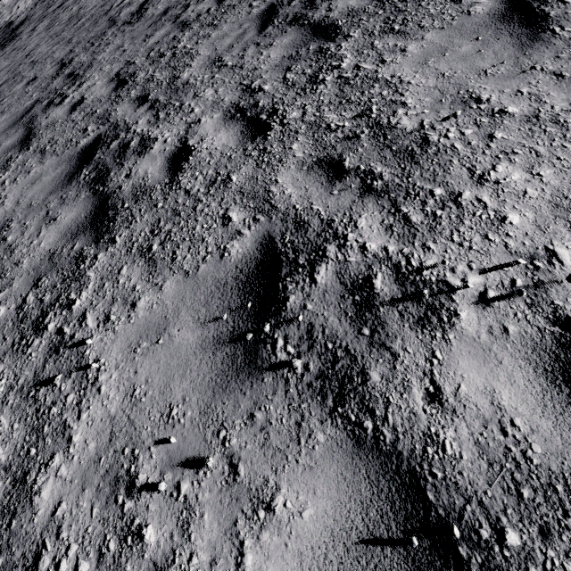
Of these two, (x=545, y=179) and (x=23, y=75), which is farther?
(x=23, y=75)

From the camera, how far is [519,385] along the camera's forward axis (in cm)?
153

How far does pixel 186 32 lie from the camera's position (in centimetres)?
604

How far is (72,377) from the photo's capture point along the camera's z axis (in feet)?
7.59

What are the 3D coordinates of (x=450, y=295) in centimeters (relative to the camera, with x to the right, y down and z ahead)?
(106, 7, 185)

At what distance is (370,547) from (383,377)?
0.80 meters

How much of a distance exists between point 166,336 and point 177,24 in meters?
7.80

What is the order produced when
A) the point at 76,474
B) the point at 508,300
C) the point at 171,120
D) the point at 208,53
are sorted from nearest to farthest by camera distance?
the point at 508,300
the point at 76,474
the point at 171,120
the point at 208,53

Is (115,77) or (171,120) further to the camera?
(115,77)

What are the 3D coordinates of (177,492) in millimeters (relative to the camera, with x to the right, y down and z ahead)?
(-637, 1224, 1692)

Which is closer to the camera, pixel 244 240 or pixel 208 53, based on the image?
pixel 244 240

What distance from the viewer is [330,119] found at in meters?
3.11

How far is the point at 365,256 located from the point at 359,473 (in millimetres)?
1382

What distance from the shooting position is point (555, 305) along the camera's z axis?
1671 millimetres

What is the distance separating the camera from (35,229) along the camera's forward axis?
3689 mm

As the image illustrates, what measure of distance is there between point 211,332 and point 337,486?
4.18 ft

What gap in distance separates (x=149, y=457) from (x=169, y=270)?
1.48 meters

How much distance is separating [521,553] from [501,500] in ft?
0.61

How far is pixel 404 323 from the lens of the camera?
6.02 feet

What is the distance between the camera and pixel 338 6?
14.8 ft

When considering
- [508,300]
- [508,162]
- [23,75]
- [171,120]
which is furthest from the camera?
[23,75]

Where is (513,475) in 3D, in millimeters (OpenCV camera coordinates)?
(1088, 910, 1363)

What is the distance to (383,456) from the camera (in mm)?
1527
